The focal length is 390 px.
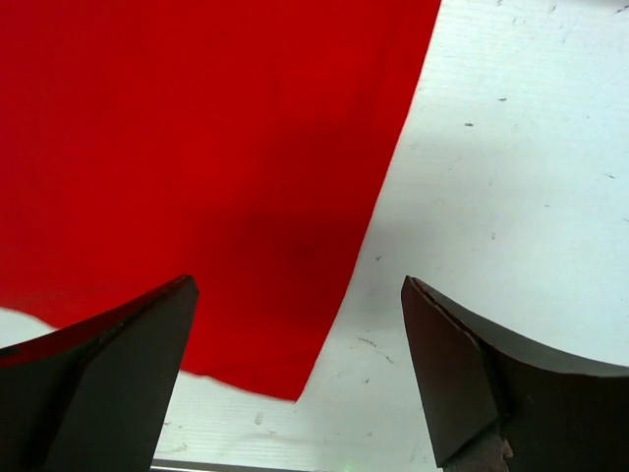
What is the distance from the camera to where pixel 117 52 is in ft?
0.693

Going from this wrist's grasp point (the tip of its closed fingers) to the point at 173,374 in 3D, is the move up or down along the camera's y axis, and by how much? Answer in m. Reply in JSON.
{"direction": "down", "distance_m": 0.027}

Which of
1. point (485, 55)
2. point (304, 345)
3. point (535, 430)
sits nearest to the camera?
point (535, 430)

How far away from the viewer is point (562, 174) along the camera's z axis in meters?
0.231

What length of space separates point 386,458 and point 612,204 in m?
0.260

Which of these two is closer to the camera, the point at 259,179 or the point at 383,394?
the point at 259,179

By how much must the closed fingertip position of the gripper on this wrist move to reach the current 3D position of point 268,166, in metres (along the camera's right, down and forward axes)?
(-0.022, -0.062, 0.084)

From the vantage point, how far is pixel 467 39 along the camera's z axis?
0.675 ft

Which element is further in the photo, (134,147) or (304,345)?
(304,345)

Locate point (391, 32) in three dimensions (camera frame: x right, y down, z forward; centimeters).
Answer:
(4.1, -11.2, 20.4)

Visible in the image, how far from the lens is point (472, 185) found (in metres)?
0.236

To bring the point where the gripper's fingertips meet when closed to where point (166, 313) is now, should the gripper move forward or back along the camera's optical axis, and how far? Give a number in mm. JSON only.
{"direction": "back", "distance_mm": 30}

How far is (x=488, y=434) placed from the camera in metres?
0.077

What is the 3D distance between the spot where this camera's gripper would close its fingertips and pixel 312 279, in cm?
11.3

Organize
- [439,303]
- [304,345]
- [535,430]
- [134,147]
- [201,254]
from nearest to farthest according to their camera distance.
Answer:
[535,430]
[439,303]
[134,147]
[201,254]
[304,345]

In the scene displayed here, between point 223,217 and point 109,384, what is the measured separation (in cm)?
16.7

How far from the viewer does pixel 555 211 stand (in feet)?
0.788

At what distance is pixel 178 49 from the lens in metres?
0.210

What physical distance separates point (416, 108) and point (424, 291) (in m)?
0.135

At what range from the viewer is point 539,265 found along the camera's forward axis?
10.01 inches

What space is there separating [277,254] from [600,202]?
20.5 cm

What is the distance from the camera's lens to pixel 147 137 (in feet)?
0.751

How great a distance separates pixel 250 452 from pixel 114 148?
26.7 centimetres

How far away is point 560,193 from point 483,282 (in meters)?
0.073

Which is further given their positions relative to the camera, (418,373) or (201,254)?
(201,254)

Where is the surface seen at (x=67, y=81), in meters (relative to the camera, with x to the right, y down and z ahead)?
(-0.142, -0.092, 0.218)

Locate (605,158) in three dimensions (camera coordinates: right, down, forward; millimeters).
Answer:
(173, -49, 227)
